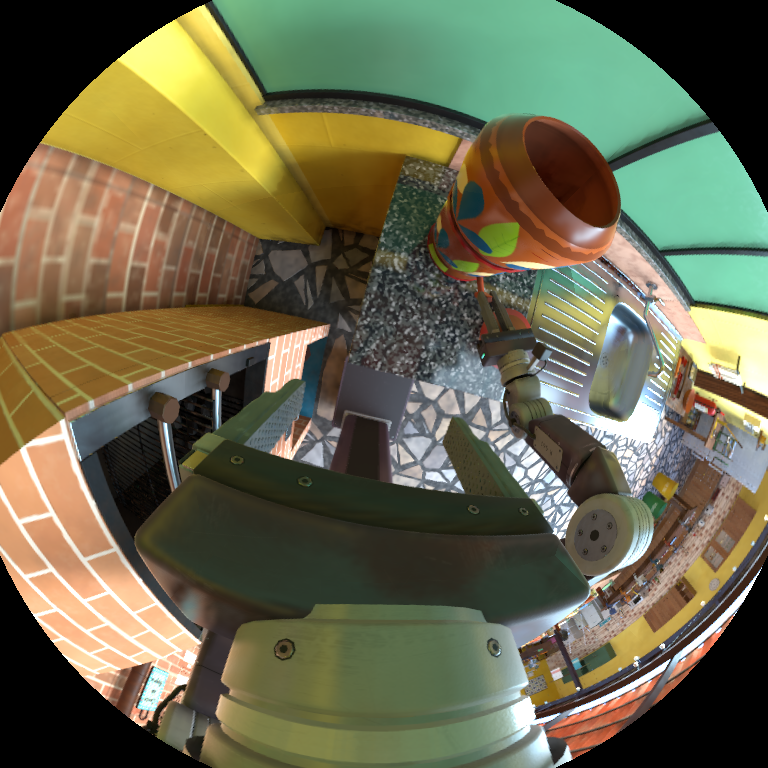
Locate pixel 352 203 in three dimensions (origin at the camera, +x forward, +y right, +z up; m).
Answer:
(0.934, -0.142, 0.812)

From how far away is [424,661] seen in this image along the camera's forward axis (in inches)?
0.73

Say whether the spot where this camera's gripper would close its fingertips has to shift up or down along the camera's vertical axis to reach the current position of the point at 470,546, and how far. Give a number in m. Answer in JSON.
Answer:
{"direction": "down", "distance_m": 0.018}

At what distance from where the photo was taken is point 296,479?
6.3 centimetres

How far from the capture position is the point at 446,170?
50.5cm

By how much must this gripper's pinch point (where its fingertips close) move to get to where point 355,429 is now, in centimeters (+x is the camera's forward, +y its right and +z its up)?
(105.9, -13.7, -20.5)

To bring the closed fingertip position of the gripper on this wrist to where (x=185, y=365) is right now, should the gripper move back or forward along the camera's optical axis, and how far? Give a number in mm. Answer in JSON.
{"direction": "forward", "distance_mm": 130}

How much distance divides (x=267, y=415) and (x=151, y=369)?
30.9 centimetres

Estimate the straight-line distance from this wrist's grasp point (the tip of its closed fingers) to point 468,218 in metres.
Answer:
0.286

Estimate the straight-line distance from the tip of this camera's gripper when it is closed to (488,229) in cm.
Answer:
25.9

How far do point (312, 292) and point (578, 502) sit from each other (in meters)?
1.591

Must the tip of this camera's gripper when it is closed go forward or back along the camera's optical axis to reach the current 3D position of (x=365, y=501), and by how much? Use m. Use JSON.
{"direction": "back", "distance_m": 0.122}

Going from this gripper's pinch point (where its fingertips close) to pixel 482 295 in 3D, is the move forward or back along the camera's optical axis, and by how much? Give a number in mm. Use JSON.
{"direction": "forward", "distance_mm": 290}

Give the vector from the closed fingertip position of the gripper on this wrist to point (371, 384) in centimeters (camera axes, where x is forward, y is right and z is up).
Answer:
(119.8, -6.3, 1.9)

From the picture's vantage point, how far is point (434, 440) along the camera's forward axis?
1.758m

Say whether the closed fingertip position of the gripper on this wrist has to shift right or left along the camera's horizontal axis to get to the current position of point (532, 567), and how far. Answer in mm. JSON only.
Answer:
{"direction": "right", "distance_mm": 43}

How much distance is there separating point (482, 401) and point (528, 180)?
1.653 meters

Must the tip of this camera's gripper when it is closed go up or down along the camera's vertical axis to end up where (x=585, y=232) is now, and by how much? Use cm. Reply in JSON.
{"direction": "up", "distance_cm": 18.1}

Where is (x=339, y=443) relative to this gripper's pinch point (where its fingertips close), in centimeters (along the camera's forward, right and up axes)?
(90.3, -19.1, -24.1)

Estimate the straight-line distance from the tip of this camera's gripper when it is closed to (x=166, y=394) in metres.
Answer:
0.301
